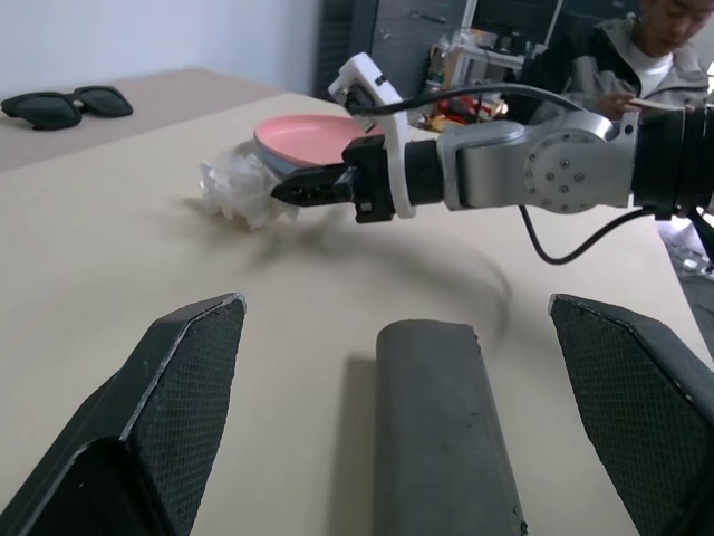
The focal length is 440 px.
The seated person at 643,50 is how far from the camera?
1. 182.0 cm 2. 107.4 cm
Answer:
2
How far from the camera would you say pixel 183,202 is?
1. 20.1 cm 2. 38.4 cm
Answer:
2
Work out how far the seated person at 643,50 is from pixel 315,179.
1. 115.7 cm 2. 62.9 cm
Answer:
1
What is the true 3D distance from pixel 490,137 to pixel 653,356?
1. 24.2 cm 2. 42.2 cm
Answer:
1
Is pixel 315,179 at less than 66 cm from the camera?
1. Yes 2. No
Answer:
1
the depth at pixel 192,503?
1. 14.8 cm 2. 7.0 cm
Answer:
2
Give me the depth of pixel 385,418.
1. 20.0 cm 2. 13.0 cm
Answer:
1
